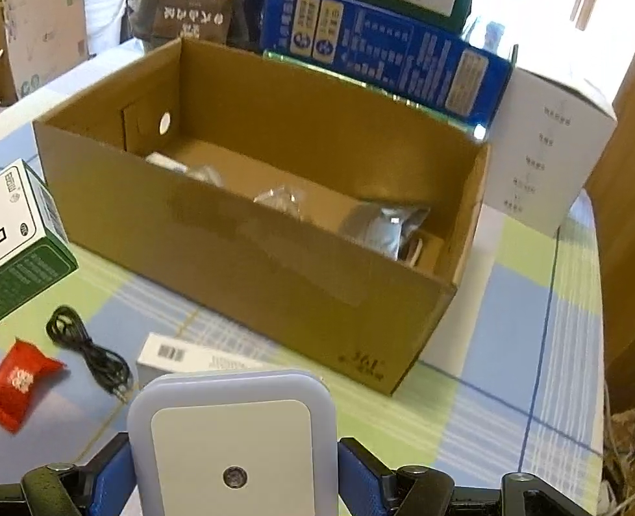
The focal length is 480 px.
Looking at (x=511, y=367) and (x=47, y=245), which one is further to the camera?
(x=511, y=367)

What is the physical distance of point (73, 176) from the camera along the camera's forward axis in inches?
13.78

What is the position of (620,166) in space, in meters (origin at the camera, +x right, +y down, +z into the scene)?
(0.472, -0.156, 0.642)

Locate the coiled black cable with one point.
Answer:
(92, 352)

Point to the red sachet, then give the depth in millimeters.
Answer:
(14, 381), 284 millimeters

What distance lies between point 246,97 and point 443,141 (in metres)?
0.206

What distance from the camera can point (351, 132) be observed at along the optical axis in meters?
0.478

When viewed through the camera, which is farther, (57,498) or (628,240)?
(628,240)

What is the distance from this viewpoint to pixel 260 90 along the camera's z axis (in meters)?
0.483

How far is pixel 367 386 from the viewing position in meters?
0.373

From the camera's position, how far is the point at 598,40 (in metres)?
0.727

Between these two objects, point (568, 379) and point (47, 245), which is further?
point (568, 379)

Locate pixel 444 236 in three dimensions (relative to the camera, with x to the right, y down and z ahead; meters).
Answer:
(0.135, -0.025, 0.507)

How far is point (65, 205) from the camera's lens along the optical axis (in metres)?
0.381

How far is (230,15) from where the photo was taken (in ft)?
1.805

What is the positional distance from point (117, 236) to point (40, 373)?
13.1 centimetres

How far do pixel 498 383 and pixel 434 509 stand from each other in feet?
1.175

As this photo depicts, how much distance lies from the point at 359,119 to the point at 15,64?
1.084m

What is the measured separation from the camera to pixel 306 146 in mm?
507
